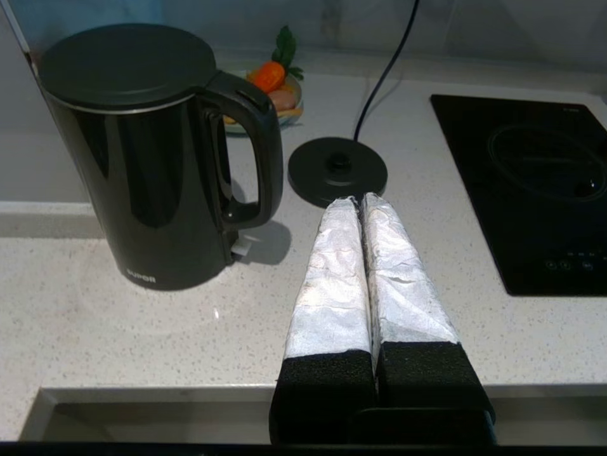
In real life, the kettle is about 25.0 cm long.
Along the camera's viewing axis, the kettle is 28.8 cm out.
